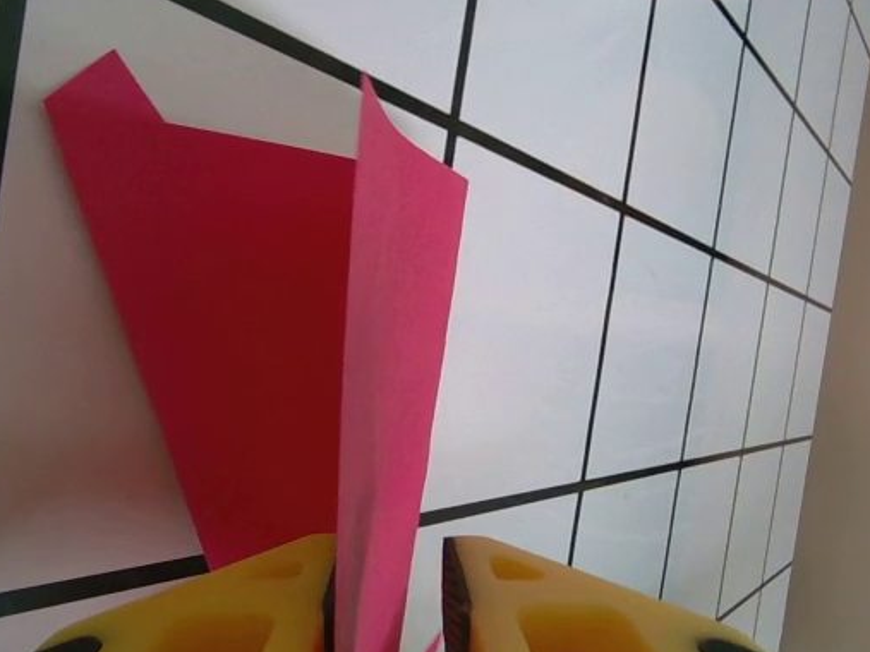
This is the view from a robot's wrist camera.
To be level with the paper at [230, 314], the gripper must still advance 0.04 meters.
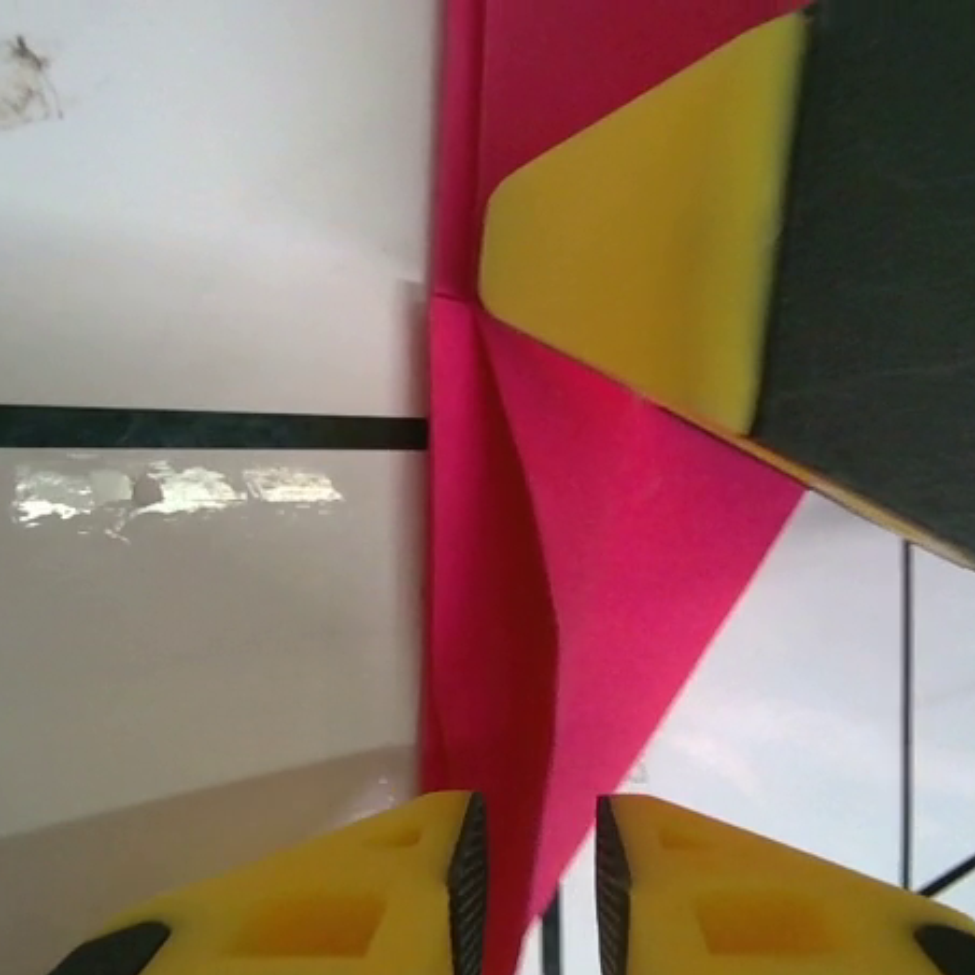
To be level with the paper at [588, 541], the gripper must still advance 0.04 meters.
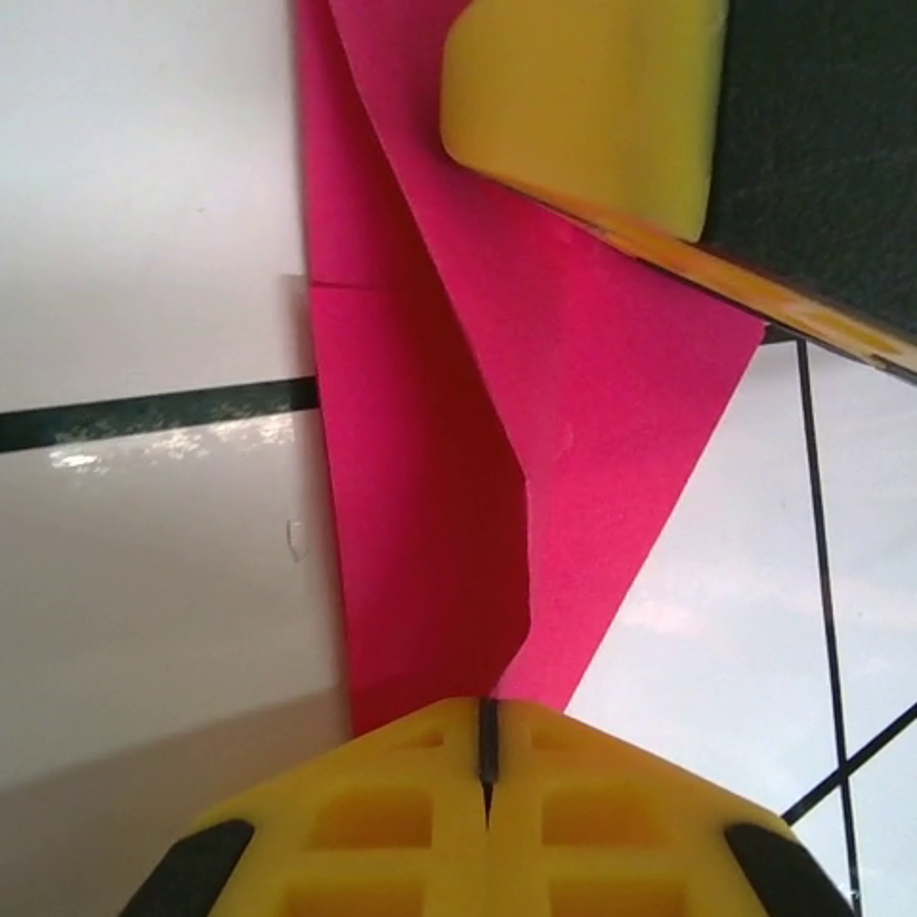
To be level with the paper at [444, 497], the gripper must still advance 0.02 meters.
